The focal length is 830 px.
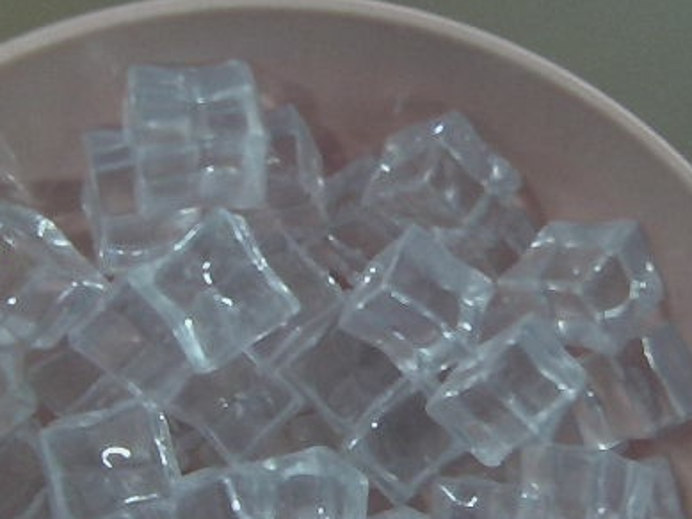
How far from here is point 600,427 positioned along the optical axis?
0.179 metres

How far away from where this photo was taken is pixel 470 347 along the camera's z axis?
0.175m

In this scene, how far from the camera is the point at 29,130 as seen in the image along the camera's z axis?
157 mm

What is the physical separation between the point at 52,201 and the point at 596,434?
0.410 feet

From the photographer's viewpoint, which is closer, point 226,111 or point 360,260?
point 226,111

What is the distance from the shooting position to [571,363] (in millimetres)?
174

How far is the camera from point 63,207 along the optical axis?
0.173 metres

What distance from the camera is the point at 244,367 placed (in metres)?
0.178

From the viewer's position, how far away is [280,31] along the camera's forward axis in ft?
0.496

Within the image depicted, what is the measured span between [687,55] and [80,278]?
0.198 meters

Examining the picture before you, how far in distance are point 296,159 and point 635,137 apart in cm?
6.7

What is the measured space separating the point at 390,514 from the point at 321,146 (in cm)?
8.3

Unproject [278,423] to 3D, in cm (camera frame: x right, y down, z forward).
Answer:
(-1.5, 3.6, 18.0)

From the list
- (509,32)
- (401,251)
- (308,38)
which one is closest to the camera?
(308,38)

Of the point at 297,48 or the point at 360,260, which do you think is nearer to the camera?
the point at 297,48

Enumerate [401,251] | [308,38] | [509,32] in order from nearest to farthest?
[308,38]
[401,251]
[509,32]

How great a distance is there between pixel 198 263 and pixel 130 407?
0.115ft

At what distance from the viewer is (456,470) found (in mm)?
180

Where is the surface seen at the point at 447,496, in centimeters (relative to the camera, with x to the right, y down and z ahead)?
(2.2, 5.2, 18.0)

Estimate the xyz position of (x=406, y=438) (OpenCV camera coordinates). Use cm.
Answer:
(1.3, 3.9, 18.0)

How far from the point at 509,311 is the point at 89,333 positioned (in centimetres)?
8.6

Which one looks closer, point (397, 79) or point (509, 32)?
point (397, 79)

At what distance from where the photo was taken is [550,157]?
167 mm
